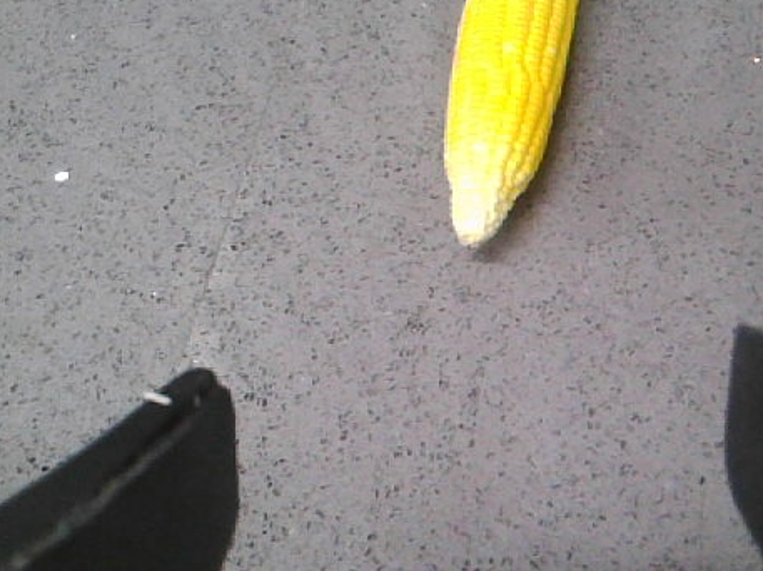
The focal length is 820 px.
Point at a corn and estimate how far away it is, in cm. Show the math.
Pixel: (515, 32)
Endpoints: (453, 65), (559, 87)
Apparent size = sqrt((559 - 453)**2 + (87 - 65)**2) = 108 px
True size ~ 4.5 cm
Depth = focal length * true size / apparent size = 820 * 4.5 / 108 = 34.2 cm
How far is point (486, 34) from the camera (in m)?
0.34
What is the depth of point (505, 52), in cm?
33.7
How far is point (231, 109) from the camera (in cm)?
38.1
